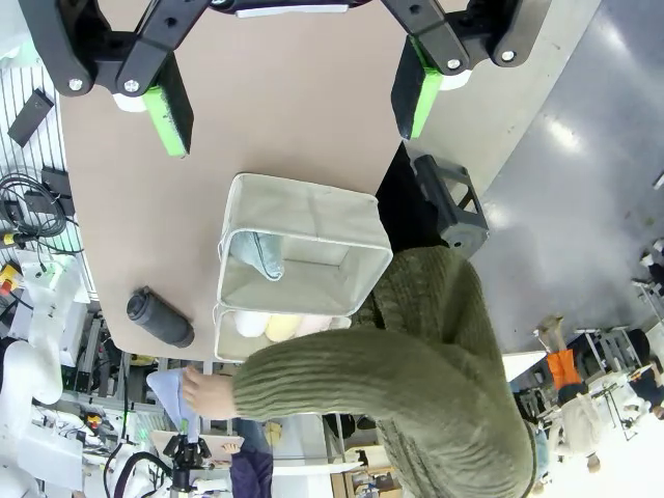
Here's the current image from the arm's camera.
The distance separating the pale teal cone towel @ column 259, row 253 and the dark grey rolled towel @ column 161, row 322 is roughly 446 mm.
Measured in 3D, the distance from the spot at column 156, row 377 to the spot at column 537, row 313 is 3391 mm.
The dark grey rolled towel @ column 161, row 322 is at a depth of 841 mm.
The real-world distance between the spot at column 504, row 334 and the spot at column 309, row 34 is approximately 3617 mm.
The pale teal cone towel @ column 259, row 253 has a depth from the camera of 569 mm.
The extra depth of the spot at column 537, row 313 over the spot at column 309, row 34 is 2728 mm.
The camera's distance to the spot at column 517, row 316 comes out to 3173 mm.
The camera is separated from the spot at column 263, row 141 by 601 mm.
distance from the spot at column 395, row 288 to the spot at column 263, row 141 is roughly 409 mm
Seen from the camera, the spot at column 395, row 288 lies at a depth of 788 mm.
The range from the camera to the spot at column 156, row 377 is 848 mm.
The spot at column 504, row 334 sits 3415 mm from the camera.
